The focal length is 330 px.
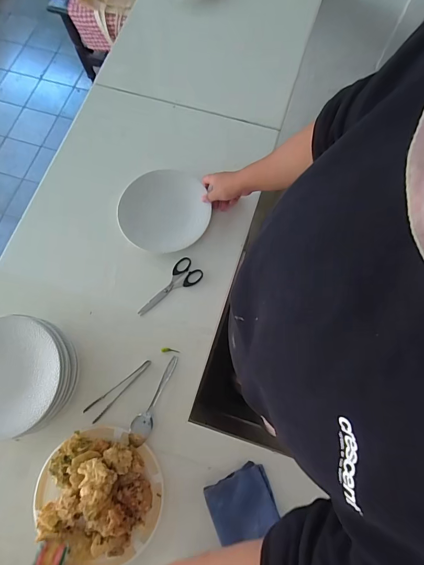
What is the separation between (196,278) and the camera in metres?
0.719

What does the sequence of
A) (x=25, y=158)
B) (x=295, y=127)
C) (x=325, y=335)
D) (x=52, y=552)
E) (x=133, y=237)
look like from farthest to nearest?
(x=25, y=158) → (x=295, y=127) → (x=133, y=237) → (x=52, y=552) → (x=325, y=335)

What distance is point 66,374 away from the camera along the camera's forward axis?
599 mm

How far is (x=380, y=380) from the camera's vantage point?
210mm

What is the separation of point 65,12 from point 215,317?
6.020ft

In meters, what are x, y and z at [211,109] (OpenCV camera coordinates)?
(-0.004, -0.793, 1.525)

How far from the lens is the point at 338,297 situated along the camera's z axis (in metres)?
0.238

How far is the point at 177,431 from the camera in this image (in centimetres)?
62.1

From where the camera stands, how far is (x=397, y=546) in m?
0.196

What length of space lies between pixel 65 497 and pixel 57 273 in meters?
0.440

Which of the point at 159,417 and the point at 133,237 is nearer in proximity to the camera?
the point at 159,417

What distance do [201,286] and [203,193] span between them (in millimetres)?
215

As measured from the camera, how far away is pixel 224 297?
71.0 cm

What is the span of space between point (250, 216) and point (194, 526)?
62.5 centimetres

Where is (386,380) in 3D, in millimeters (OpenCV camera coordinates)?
(108, 61, 207)

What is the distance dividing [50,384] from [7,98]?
88.44 inches

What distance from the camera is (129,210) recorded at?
732mm

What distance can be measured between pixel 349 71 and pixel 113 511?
1.519 metres

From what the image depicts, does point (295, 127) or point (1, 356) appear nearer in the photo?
point (1, 356)

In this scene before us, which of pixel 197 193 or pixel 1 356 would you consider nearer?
pixel 1 356

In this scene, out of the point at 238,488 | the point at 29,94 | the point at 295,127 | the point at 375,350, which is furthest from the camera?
the point at 29,94

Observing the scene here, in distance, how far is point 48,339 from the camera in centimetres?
59.7

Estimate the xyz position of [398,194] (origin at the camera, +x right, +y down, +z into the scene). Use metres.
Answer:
(0.121, -0.057, 0.217)
